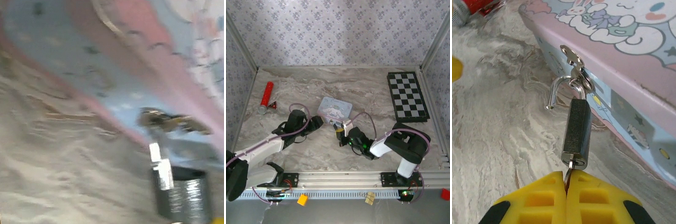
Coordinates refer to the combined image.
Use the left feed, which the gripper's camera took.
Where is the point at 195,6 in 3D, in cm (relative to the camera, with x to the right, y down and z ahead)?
(3.5, -4.4, 13.7)

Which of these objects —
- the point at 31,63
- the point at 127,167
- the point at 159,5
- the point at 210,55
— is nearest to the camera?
the point at 159,5

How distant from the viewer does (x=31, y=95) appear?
169 millimetres

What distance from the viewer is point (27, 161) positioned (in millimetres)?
169

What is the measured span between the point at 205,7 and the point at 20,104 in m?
0.10

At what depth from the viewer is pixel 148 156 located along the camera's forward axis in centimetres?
23.1

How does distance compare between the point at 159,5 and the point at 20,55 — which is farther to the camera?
the point at 20,55

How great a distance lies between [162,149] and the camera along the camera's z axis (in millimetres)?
183

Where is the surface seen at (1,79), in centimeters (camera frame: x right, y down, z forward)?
(-5.3, -1.6, 15.8)

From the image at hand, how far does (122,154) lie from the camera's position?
214 mm

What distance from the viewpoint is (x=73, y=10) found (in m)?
0.11

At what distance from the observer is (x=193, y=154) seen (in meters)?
0.19

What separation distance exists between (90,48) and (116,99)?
0.143ft

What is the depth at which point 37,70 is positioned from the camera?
0.560ft

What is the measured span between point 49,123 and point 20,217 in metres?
0.05

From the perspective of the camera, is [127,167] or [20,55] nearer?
[20,55]

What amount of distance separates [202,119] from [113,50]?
0.06 m
